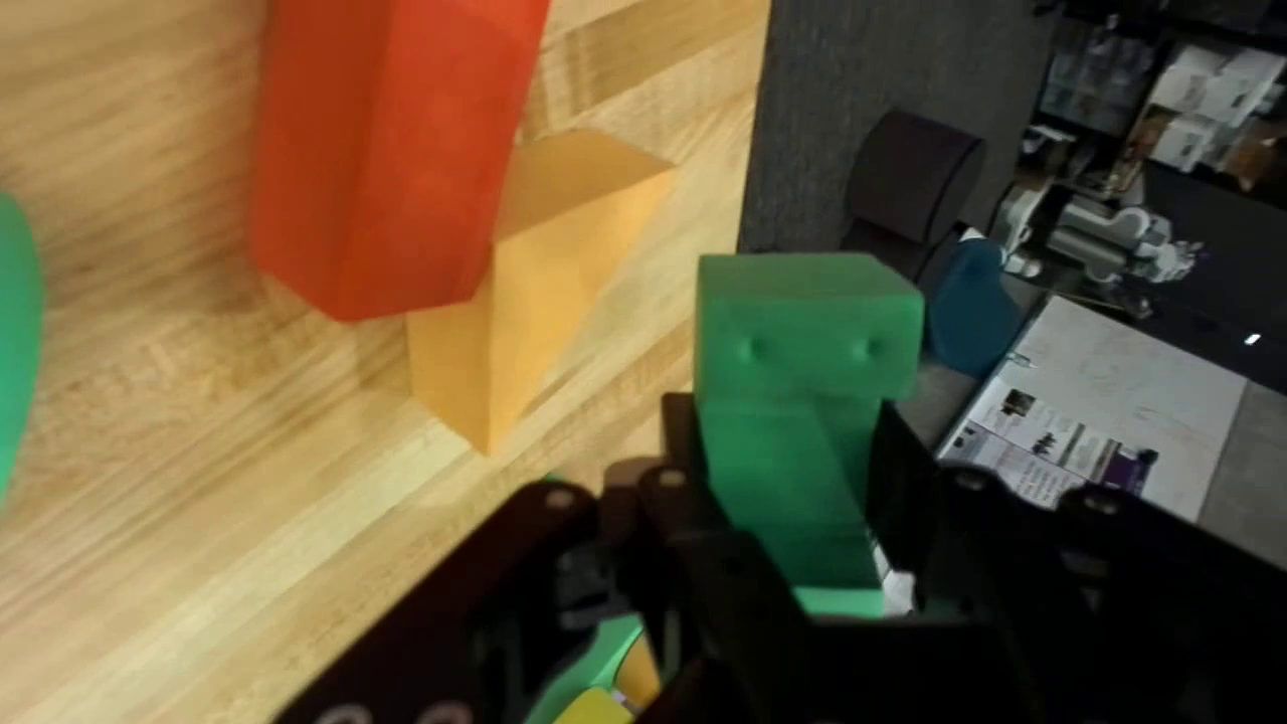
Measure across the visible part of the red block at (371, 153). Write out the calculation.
Physical span ≈ 4.9 cm
Endpoints: (255, 141), (506, 167)
Span in the image = √((506 - 255)² + (167 - 141)²) = 252 px
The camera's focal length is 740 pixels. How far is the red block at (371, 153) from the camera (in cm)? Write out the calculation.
Depth = focal length × physical span / span in the image = 740 × 4.9 / 252 = 14.4 cm
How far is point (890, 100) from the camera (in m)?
3.167
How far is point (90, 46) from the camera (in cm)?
12.9
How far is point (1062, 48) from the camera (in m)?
4.976
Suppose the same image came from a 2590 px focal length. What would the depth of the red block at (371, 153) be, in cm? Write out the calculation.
Depth = focal length × physical span / span in the image = 2590 × 4.9 / 252 = 50.4 cm
